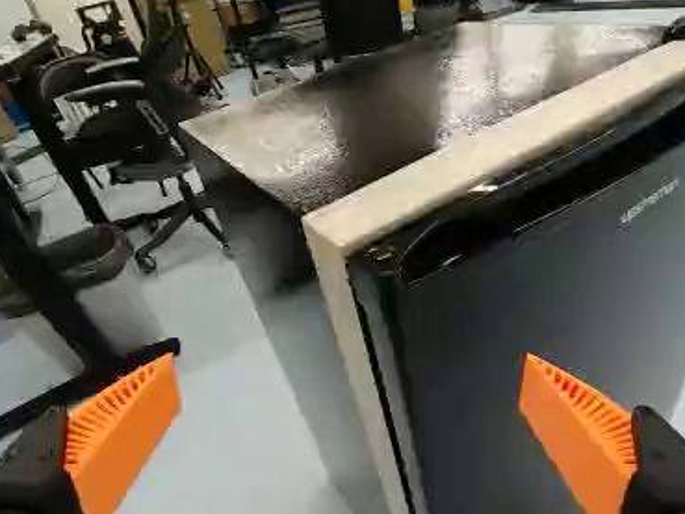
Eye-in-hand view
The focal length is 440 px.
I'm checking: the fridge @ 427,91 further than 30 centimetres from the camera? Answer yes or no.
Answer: yes
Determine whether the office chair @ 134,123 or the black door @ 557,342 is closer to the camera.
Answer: the black door
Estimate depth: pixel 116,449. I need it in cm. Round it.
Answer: 14 centimetres
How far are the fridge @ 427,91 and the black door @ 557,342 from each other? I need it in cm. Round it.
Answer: 26 centimetres
